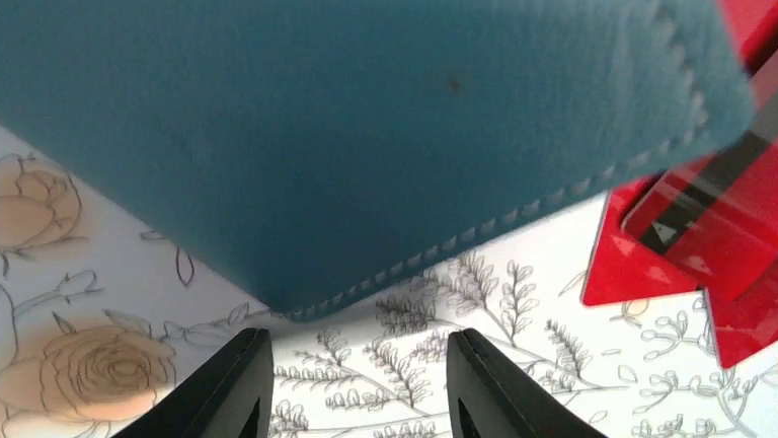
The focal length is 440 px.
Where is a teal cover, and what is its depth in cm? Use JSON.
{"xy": [337, 108], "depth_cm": 7.1}
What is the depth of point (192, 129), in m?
0.069
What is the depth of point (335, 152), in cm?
7.4
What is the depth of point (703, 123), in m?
0.089
